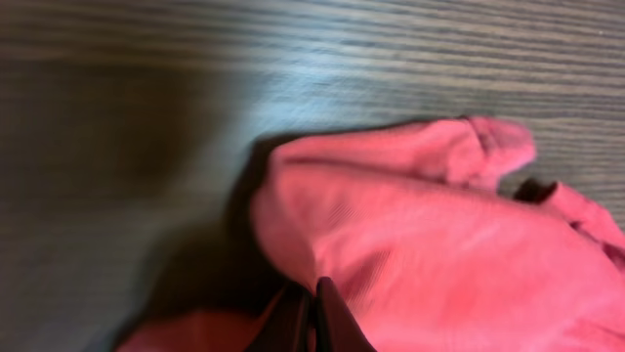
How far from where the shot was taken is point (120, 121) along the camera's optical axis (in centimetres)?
9.5

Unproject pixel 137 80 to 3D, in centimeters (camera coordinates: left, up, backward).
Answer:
(5.2, 2.8, -9.3)

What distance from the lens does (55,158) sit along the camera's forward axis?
93 millimetres

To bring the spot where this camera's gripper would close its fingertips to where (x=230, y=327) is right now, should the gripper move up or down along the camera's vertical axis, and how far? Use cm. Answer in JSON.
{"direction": "down", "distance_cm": 2.2}

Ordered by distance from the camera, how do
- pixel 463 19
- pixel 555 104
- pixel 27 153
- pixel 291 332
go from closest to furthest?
pixel 291 332, pixel 27 153, pixel 463 19, pixel 555 104

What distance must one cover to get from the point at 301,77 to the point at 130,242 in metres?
0.079

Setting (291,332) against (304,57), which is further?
(304,57)

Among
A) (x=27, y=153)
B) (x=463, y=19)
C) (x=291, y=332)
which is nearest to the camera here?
(x=291, y=332)

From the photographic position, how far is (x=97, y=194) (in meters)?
0.098

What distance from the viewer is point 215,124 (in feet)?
0.335

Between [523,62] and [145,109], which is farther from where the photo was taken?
[523,62]

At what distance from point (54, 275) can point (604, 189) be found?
0.783ft

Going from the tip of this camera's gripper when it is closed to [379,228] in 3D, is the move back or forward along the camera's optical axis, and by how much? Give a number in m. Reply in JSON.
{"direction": "forward", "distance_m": 0.022}

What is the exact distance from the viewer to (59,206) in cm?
9.6

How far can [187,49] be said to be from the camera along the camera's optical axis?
9.5cm

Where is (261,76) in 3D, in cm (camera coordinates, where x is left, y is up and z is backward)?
(1.7, 3.2, -10.2)

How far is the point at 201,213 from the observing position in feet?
0.356

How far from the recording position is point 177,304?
0.115m

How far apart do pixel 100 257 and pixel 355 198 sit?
0.088 m

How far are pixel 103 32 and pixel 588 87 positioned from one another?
0.616 feet

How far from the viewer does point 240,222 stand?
0.371 feet

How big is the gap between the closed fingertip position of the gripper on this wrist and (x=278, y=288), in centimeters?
3.3

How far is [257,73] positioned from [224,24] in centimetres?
1.7

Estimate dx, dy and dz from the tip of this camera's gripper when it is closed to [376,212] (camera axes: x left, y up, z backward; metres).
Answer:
(-0.024, 0.021, -0.021)

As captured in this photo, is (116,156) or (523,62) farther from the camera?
(523,62)

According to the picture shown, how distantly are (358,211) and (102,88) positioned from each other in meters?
0.089

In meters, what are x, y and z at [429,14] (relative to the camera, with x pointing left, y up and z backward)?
(-0.041, 0.058, -0.111)
